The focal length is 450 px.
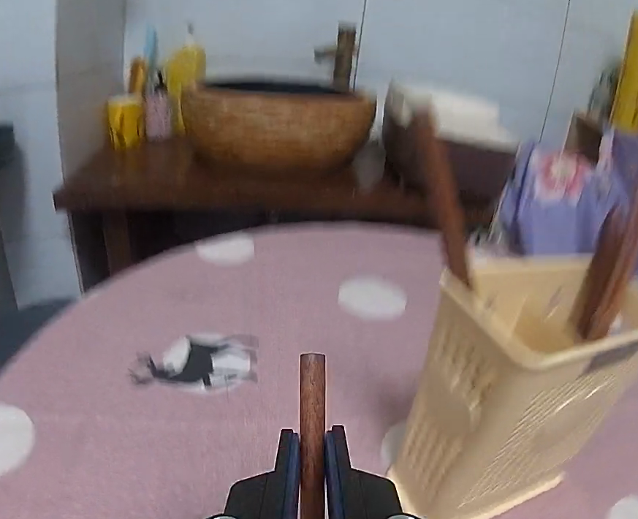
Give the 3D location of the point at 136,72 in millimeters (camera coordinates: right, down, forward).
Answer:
(-431, -467, 956)

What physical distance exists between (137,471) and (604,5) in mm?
1569

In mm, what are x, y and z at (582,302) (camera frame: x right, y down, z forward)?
(170, 22, 253)

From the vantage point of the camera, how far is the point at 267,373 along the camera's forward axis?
13.74 inches

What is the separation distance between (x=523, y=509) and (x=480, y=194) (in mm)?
620

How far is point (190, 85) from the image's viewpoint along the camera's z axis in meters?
0.79

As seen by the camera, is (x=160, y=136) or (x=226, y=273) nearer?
(x=226, y=273)

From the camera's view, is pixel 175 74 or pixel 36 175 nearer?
pixel 36 175

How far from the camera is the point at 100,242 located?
34.05 inches

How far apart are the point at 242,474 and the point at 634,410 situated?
1.233ft

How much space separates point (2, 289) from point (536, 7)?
1.51m

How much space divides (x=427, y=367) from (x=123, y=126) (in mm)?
912

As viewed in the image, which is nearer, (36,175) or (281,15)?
(36,175)

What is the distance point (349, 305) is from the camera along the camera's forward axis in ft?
1.47

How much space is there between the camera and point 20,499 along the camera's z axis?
0.21m

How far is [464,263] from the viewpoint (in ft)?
0.65

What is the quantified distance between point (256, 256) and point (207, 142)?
35.4 cm

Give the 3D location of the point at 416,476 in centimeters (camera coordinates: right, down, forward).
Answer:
(5.9, 12.7, 23.9)

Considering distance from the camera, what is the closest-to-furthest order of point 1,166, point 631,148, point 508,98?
point 1,166 → point 631,148 → point 508,98

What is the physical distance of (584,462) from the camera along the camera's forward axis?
0.949ft

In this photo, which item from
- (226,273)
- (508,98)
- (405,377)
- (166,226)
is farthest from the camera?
(508,98)

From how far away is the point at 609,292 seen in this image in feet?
0.78

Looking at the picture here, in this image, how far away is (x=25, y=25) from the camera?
0.58 m
